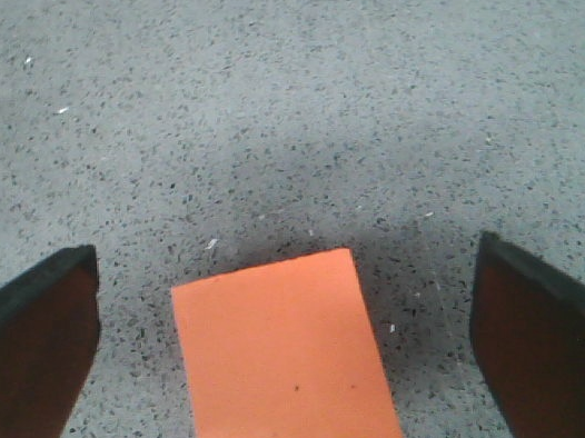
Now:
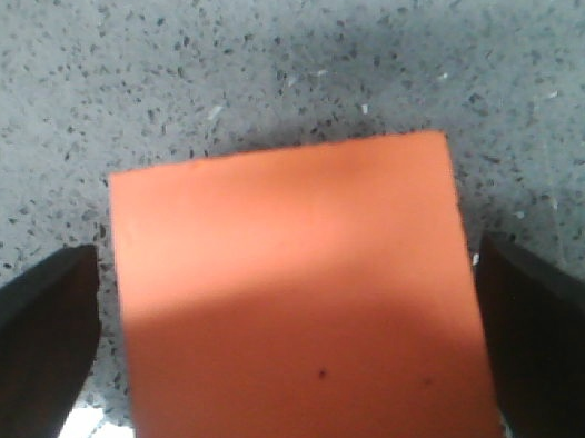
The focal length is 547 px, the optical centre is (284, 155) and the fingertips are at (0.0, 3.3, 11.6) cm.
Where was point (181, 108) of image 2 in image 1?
[190, 242]
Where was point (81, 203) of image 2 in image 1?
[127, 314]
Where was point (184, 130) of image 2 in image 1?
[192, 257]
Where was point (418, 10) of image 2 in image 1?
[338, 166]
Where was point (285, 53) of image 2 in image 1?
[256, 200]
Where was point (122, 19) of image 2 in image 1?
[147, 186]
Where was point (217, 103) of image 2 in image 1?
[214, 237]
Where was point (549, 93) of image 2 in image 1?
[427, 213]
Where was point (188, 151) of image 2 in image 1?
[197, 271]
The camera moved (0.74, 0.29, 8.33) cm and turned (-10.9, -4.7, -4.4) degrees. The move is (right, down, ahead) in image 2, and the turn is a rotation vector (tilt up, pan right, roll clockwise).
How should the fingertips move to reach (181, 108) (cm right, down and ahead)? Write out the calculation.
In image 1: (190, 242)
Lens distortion: small
Corrected for the turn = (190, 242) rotated by (10.9, 4.7, 4.4) degrees = (234, 131)
Parallax in x = 234 - 181 = 53 px
Pixels from centre = 234 - 284 = -50 px
Depth = (focal length * move right - pixels from centre * move ahead) / parallax = (547 * 0.74 - (-50) * 8.33) / 53 = (404.78 - (-416.5)) / 53 = 821.28 / 53 = 15.5 cm
Right of the camera = (x - centre x) * depth / focal length = (181 - 284) * 15.5 / 547 = -2.9 cm
Down from the camera = (y - centre y) * depth / focal length = (108 - 155) * 15.5 / 547 = -1.3 cm
Offset = (right, down, depth) - fingertips = (-2.9, -1.3, 15.5) - (0.0, 3.3, 11.6) = (-2.9, -4.6, 3.9) cm
Between the fingers? no
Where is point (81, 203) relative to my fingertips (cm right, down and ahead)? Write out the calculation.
In image 1: (127, 314)
Lens distortion: small
Corrected for the turn = (127, 314) rotated by (10.9, 4.7, 4.4) degrees = (172, 194)
Parallax in x = 172 - 81 = 91 px
Pixels from centre = 172 - 284 = -112 px
Depth = (focal length * move right - pixels from centre * move ahead) / parallax = (547 * 0.74 - (-112) * 8.33) / 91 = (404.78 - (-932.96)) / 91 = 1337.74 / 91 = 14.7 cm
Right of the camera = (x - centre x) * depth / focal length = (81 - 284) * 14.7 / 547 = -5.5 cm
Down from the camera = (y - centre y) * depth / focal length = (203 - 155) * 14.7 / 547 = 1.3 cm
Offset = (right, down, depth) - fingertips = (-5.5, 1.3, 14.7) - (0.0, 3.3, 11.6) = (-5.5, -2.0, 3.1) cm
Between the fingers? no
